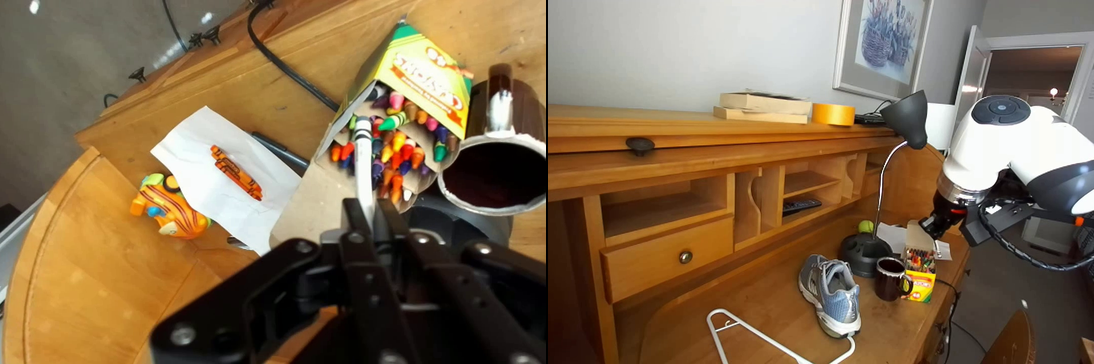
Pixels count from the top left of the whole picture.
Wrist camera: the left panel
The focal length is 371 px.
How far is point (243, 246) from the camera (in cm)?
61.7
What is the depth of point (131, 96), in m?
0.591
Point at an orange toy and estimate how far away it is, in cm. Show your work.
Position in the image: (174, 210)
Edges: (140, 187), (205, 230)
Apparent span = √((205 - 140)² + (230 - 187)²) = 78 px
Real span ≈ 11.6 cm
Distance from the camera = focal length · real span / apparent span = 371 · 11.6 / 78 = 55.2 cm
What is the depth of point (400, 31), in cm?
27.9
